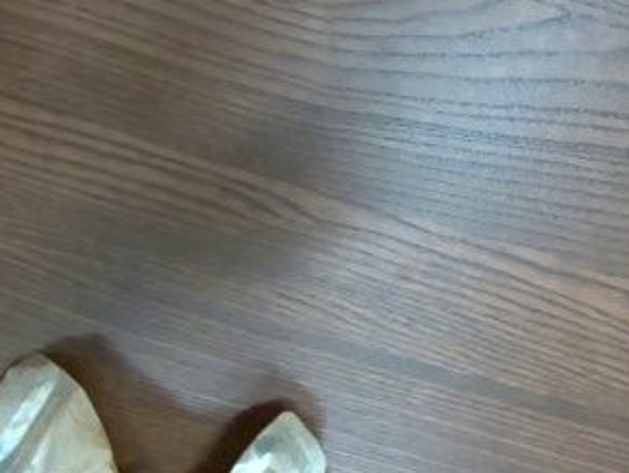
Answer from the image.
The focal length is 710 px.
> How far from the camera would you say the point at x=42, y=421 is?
0.348 m
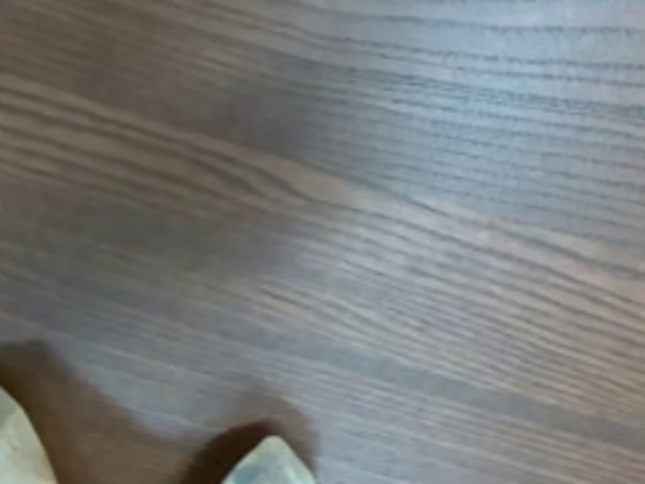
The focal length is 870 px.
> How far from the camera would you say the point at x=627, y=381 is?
0.379 m
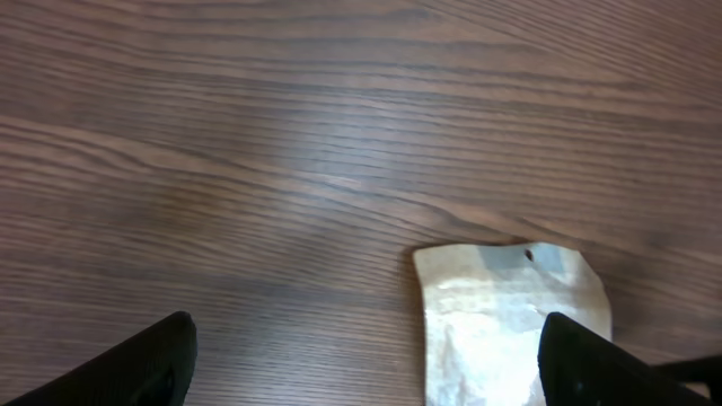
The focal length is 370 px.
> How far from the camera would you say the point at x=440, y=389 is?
0.254 m
